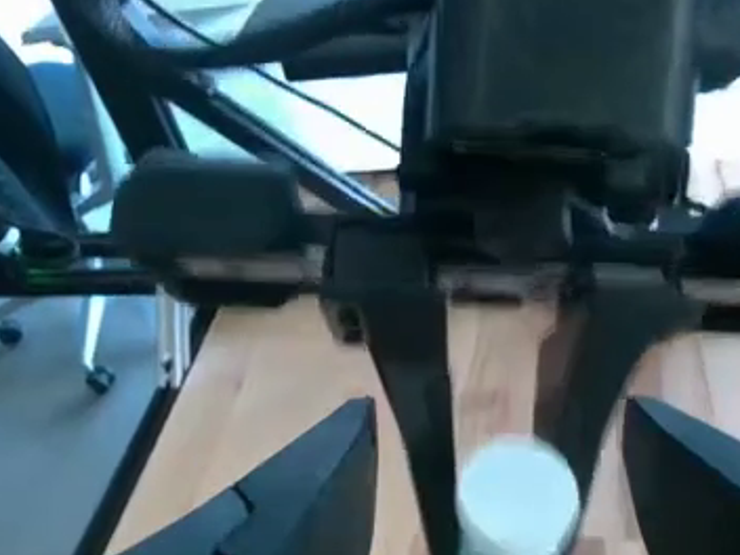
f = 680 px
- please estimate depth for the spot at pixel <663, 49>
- In this image, the depth of the spot at pixel <663, 49> is roughly 13.2cm.
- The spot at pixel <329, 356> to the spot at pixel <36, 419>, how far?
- From the spot at pixel <329, 356> to the spot at pixel <36, 419> it is 140.8cm.
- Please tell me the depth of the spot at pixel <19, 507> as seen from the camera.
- Looking through the camera, the spot at pixel <19, 507> is about 153.6cm away.
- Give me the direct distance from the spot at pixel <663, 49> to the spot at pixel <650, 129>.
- A string stretched from the spot at pixel <663, 49> to the spot at pixel <650, 129> would measure 1.6cm.
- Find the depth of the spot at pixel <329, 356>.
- Relative to the camera, the spot at pixel <329, 356> sits at a depth of 56.2cm.
